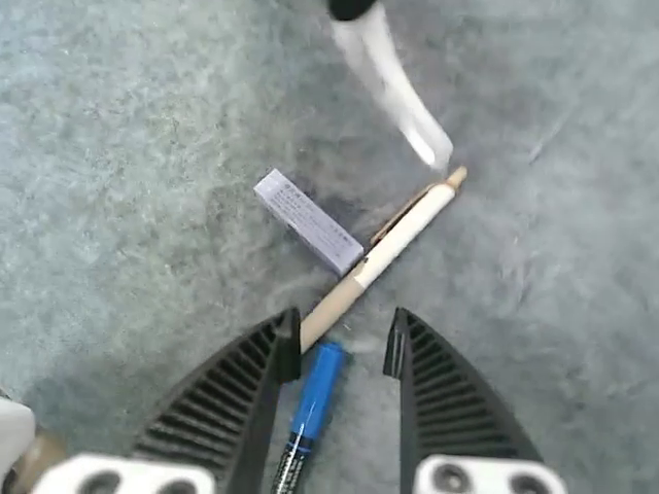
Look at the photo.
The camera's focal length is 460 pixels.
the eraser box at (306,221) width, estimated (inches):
0.6
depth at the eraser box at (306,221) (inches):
8.5
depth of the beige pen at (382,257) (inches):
8.4
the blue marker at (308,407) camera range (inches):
7.8
